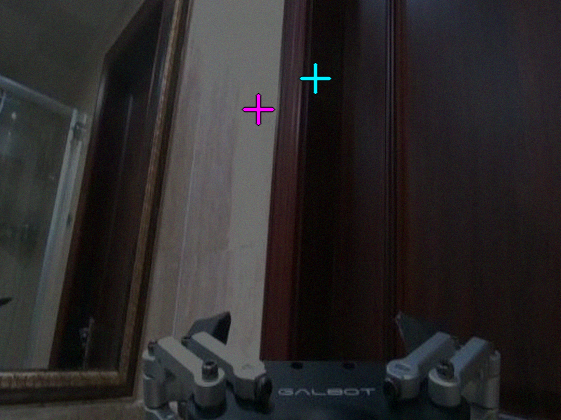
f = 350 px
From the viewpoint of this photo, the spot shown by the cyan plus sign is 73 centimeters away.
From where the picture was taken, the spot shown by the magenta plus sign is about 84 centimeters away.
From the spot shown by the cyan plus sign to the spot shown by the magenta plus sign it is 17 centimeters.
